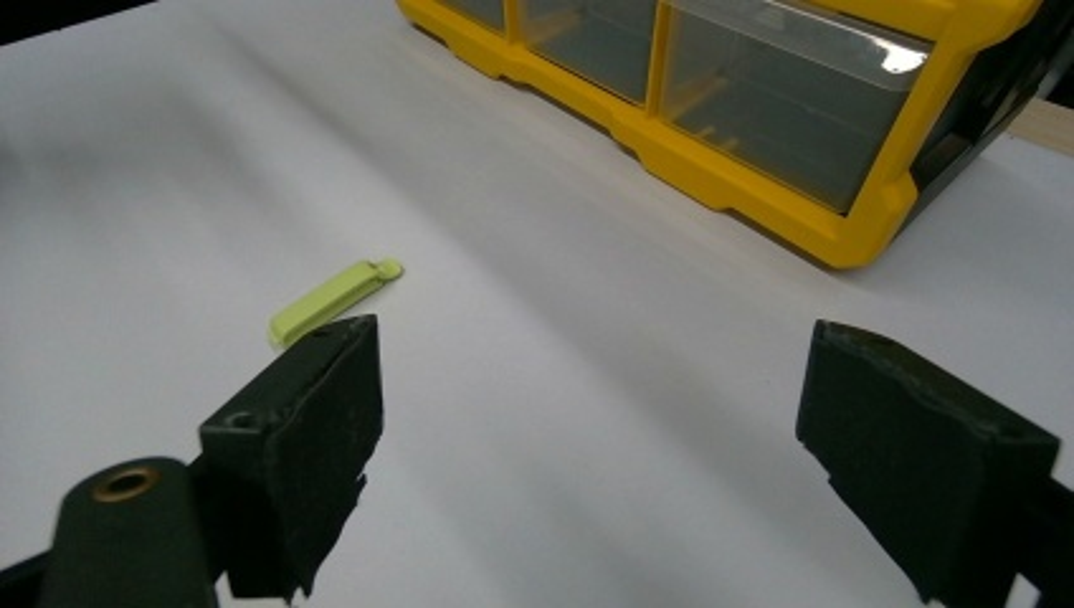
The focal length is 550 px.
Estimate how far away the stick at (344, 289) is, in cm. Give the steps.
True size ≈ 6.9 cm
Edge pixels: (268, 338), (395, 258)
Apparent size = sqrt((395 - 268)^2 + (338 - 258)^2) = 150 px
Depth = focal length * true size / apparent size = 550 * 6.9 / 150 = 25.3 cm
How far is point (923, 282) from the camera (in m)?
0.252
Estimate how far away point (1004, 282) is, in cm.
25.0
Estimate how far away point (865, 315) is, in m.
0.242
